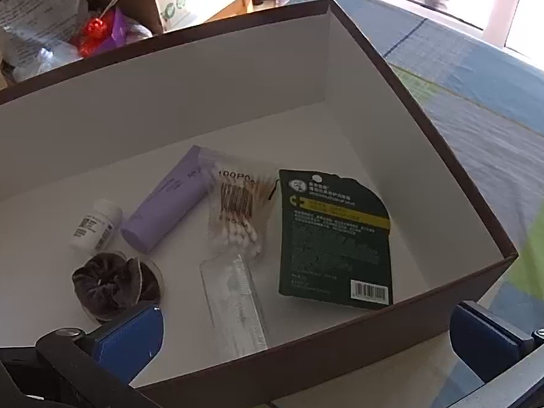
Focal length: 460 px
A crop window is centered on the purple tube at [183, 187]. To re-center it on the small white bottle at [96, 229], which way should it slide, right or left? left
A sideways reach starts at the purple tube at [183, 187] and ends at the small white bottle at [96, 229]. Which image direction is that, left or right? left
